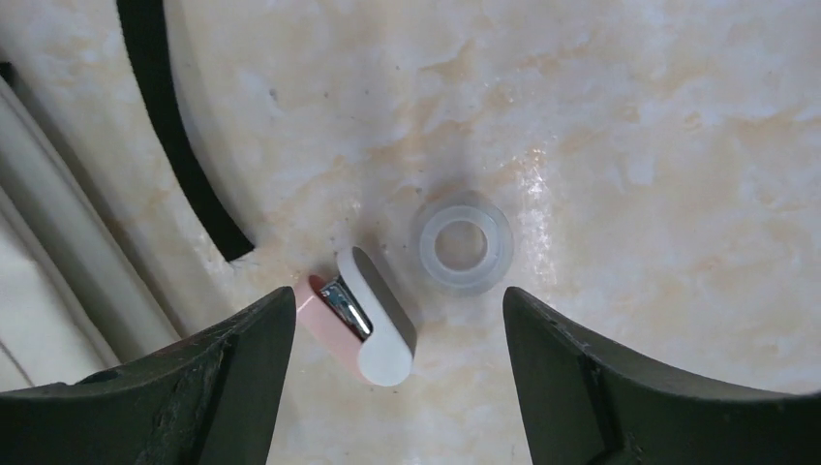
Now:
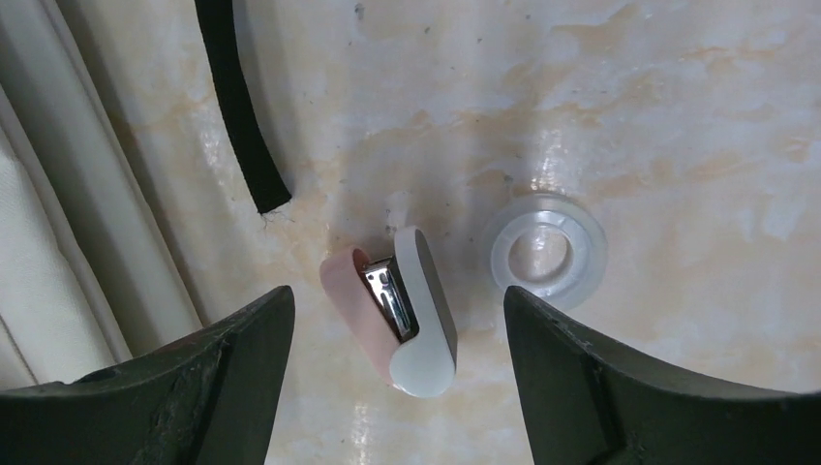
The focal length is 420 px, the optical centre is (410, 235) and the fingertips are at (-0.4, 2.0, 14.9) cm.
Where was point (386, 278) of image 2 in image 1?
[339, 292]
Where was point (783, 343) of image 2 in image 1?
[685, 269]
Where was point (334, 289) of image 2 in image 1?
[304, 313]
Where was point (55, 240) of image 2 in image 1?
[72, 320]
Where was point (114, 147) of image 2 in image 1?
[108, 240]
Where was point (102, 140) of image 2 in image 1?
[98, 236]
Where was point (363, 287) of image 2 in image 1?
[324, 305]
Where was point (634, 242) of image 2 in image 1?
[533, 215]
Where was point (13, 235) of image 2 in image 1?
[38, 320]
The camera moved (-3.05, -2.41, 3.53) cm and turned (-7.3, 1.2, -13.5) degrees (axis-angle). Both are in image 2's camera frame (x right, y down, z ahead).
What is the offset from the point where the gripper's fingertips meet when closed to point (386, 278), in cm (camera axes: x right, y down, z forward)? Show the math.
Same point in image 1: (339, 292)
Lens distortion: small
Without the rotation = (339, 292) rotated by (7.3, -1.2, 13.5) degrees = (325, 220)
Shift in x = 325 - 386 = -61 px
Pixels from centre = 325 - 410 = -85 px
Depth = (focal length * move right - pixels from centre * move ahead) / shift = (420 * (-3.05) - (-85) * 3.53) / (-61) = (-1281 - (-300.05)) / (-61) = -980.95 / (-61) = 16.1 cm
Right of the camera = (x - centre x) * depth / focal length = (386 - 410) * 16.1 / 420 = -0.9 cm
Down from the camera = (y - centre y) * depth / focal length = (278 - 235) * 16.1 / 420 = 1.6 cm
Offset = (right, down, depth) - fingertips = (-0.9, 1.6, 16.1) - (-0.4, 2.0, 14.9) = (-0.5, -0.4, 1.2) cm
Is that point where the fingertips would close? maybe
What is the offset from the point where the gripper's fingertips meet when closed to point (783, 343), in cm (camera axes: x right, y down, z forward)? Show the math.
Same point in image 1: (685, 269)
Lens distortion: small
Without the rotation = (685, 269) rotated by (7.3, -1.2, 13.5) degrees = (661, 277)
Shift in x = 661 - 783 = -122 px
Pixels from centre = 661 - 410 = 251 px
Depth = (focal length * move right - pixels from centre * move ahead) / shift = (420 * (-3.05) - 251 * 3.53) / (-122) = (-1281 - 886.03) / (-122) = -2167.03 / (-122) = 17.8 cm
Right of the camera ~ 16.0 cm
Down from the camera ~ 4.6 cm
Offset = (right, down, depth) - fingertips = (16.0, 4.6, 17.8) - (-0.4, 2.0, 14.9) = (16.4, 2.6, 2.9) cm
Is that point where the fingertips would close? no
